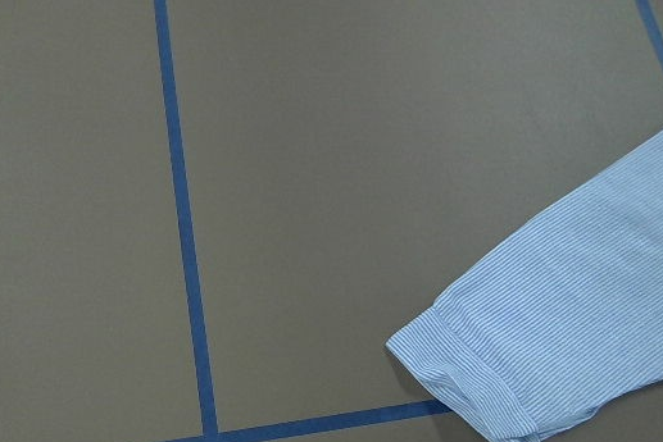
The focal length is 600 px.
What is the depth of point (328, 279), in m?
0.43
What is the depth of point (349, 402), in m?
0.41
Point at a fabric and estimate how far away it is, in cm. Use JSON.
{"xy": [567, 319], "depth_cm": 41.9}
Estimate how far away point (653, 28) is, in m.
0.49
